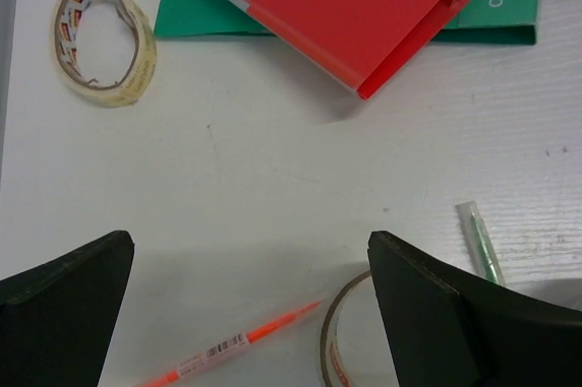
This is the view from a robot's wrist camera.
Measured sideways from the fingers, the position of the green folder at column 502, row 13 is 5.1 inches right.
